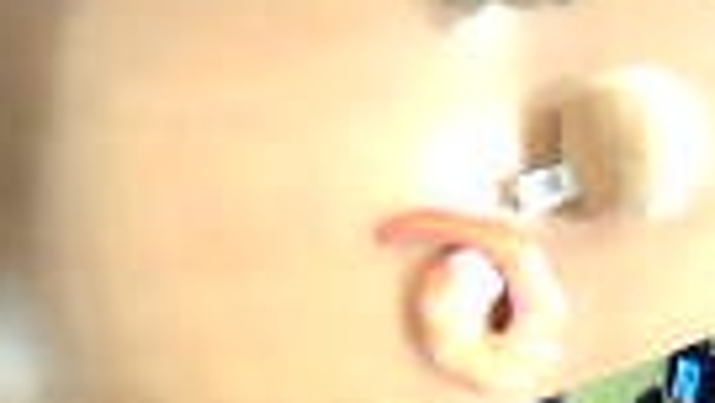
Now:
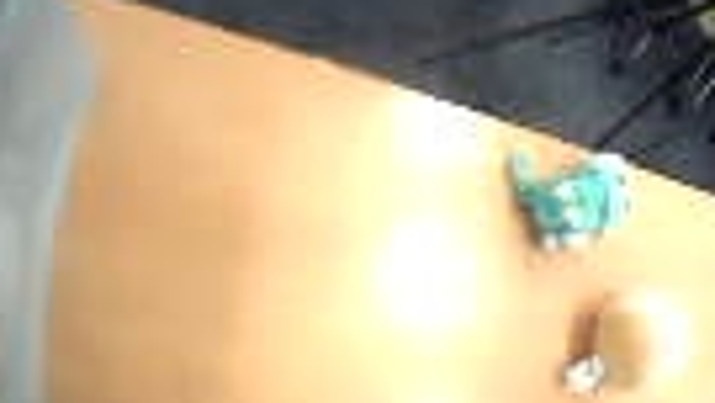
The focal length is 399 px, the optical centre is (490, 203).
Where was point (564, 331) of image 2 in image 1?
[512, 129]
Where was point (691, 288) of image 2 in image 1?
out of view
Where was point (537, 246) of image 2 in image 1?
out of view
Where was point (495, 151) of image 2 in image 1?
out of view
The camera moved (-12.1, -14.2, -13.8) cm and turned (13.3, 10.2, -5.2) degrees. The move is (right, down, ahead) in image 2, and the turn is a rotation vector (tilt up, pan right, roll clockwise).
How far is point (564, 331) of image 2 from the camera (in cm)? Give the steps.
Same point in image 1: (512, 129)
Lens distortion: small
Without the rotation = (512, 129) rotated by (-13.3, -10.2, 5.2) degrees = (443, 221)
Disparity in x = 443 - 564 = -121 px
Pixels from centre = 443 - 490 = -47 px
Depth = (focal length * move right - pixels from centre * move ahead) / disparity = (399 * (-12.1) - (-47) * (-13.8)) / (-121) = (-4827.9 - 648.6) / (-121) = -5476.5 / (-121) = 45.3 cm
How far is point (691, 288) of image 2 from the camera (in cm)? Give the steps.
Same point in image 1: out of view, so can't triangulate
Depth by eye: about 63.6 cm
